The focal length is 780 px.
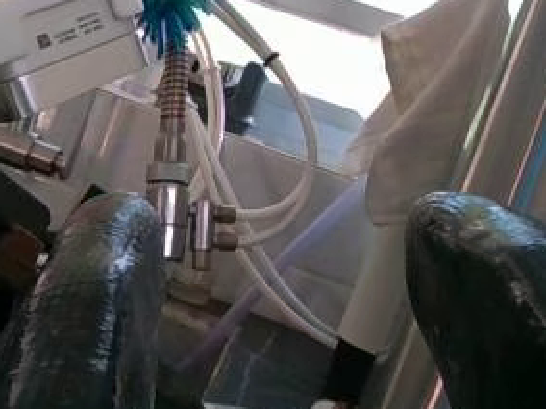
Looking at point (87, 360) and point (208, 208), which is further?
point (208, 208)

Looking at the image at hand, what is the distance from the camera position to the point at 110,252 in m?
0.078

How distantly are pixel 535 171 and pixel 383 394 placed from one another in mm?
105

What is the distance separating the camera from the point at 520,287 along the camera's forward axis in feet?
0.244

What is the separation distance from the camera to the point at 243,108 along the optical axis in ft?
2.086

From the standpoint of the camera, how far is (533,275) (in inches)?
2.95

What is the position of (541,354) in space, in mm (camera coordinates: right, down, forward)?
(23, 13, 69)

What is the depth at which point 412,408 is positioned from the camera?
300 mm

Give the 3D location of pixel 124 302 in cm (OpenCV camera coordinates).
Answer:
(-1.4, 0.9, 7.0)

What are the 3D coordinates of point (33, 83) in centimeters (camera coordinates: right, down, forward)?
(-5.4, -2.7, 16.8)

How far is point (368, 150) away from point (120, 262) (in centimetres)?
51.4

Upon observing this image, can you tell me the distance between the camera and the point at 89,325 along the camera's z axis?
66 millimetres

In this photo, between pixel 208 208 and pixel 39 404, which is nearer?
pixel 39 404

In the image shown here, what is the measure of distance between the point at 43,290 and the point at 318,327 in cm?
46.7

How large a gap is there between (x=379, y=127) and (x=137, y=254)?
0.505 m

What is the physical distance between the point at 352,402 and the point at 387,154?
14.1cm

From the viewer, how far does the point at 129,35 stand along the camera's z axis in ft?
0.591

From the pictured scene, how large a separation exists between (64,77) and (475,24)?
0.340 metres

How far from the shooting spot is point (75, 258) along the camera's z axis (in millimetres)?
76

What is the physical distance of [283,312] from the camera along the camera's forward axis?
517mm
